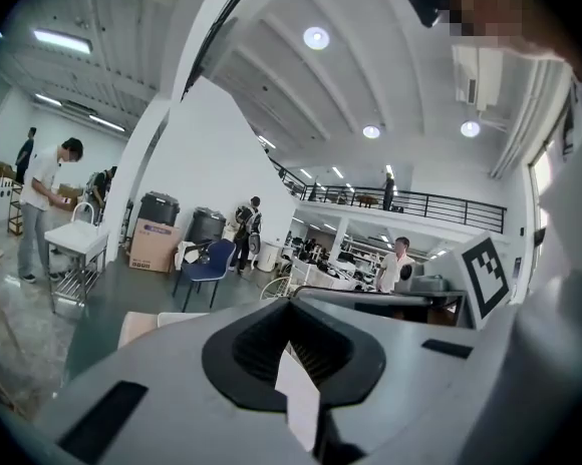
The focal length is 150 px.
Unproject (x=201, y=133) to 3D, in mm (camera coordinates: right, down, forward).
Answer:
(-1670, -1843, 2245)

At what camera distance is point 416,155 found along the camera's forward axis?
3972 millimetres

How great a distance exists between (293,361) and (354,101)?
19.999 feet

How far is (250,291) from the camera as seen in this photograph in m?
2.332

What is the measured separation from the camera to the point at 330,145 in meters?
5.876

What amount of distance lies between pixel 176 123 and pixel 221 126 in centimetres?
87.2

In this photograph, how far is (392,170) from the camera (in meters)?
5.550

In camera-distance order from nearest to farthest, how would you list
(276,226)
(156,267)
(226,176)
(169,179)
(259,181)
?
(156,267) < (169,179) < (226,176) < (259,181) < (276,226)

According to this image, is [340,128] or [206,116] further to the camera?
[340,128]

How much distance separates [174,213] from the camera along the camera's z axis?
185.8cm

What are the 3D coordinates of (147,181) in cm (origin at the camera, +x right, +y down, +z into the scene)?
(-240.5, -82.9, 185.8)

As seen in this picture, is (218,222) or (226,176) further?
(226,176)

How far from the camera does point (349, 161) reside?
5.538m

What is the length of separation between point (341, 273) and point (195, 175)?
2.957 meters

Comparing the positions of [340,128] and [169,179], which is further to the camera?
[340,128]

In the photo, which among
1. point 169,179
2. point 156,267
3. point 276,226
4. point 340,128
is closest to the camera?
point 156,267

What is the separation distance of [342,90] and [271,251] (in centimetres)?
527.0

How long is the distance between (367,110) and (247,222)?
523.8cm

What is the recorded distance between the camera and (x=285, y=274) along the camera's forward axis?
3.663 meters

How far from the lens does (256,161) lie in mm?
3193

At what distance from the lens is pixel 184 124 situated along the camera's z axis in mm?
1992

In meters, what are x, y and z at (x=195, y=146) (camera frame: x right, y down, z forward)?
(-1.752, -1.568, 2.245)

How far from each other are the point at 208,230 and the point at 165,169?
137.4cm
